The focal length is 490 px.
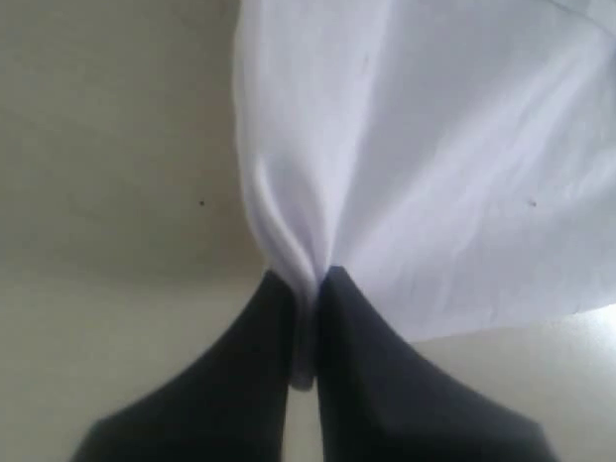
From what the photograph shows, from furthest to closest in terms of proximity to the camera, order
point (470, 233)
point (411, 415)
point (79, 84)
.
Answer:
point (470, 233)
point (79, 84)
point (411, 415)

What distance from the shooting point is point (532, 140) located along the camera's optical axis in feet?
0.549

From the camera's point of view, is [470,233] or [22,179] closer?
[22,179]

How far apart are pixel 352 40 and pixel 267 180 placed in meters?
0.044

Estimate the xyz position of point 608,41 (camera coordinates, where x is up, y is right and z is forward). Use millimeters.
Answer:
(65, 102, 166)

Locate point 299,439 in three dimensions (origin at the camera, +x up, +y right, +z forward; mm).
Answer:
(-73, -3, 176)

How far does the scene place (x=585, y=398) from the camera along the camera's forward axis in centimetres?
25.4

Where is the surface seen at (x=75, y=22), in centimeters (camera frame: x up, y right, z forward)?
(4.5, -5.0, 10.4)

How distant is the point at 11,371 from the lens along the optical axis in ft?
0.400

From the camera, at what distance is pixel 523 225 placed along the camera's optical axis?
0.180 metres

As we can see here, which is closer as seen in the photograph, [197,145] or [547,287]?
[197,145]

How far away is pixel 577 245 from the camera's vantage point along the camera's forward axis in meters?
0.196

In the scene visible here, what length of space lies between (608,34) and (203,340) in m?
0.166

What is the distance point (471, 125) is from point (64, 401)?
0.140m

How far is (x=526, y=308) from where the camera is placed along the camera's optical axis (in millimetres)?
196

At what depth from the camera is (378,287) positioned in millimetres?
159

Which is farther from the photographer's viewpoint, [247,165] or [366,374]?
[247,165]

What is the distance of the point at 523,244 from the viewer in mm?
183

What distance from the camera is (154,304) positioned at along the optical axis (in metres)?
0.133

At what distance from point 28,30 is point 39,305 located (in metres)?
0.063

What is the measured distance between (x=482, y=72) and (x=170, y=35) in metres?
0.093

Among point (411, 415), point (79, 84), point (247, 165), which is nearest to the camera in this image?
point (411, 415)

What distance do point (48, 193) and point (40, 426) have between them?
0.205ft
